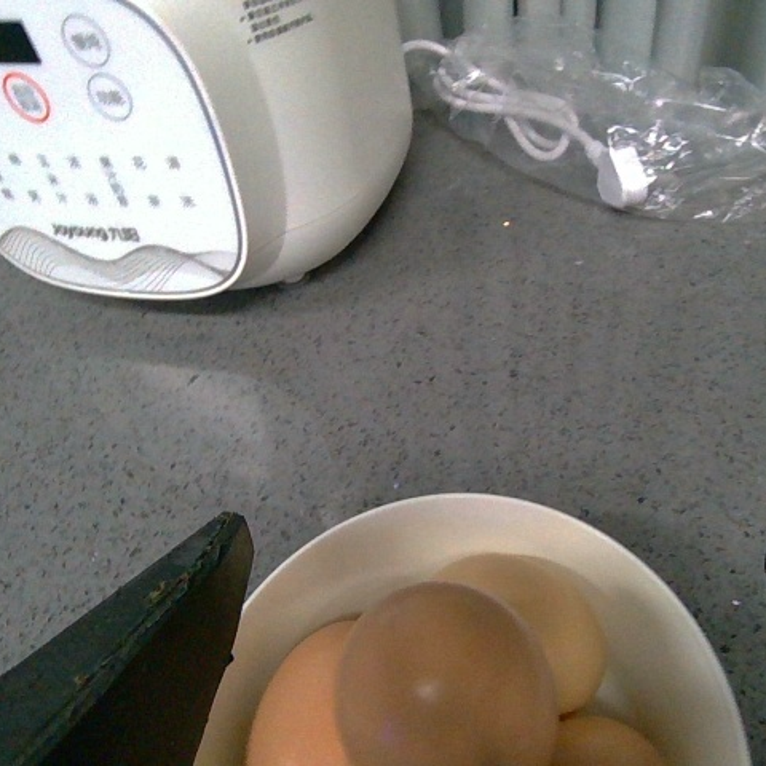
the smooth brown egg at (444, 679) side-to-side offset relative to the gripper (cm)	0.8 to the left
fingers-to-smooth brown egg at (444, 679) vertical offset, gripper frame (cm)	2.1 down
